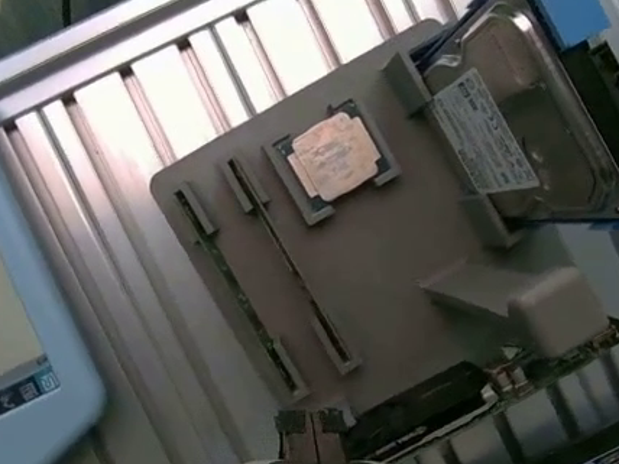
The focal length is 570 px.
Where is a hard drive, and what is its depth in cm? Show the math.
Location: (545, 132)
Edge pixels: (478, 8), (595, 220)
Size in the image = √((595 - 478)² + (220 - 8)²) = 242 px
Real size ≈ 10.2 cm
Distance from the camera = focal length · real size / size in the image = 570 · 10.2 / 242 = 24.0 cm
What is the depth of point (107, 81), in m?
0.352
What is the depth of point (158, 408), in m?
0.357
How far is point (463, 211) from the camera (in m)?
0.351
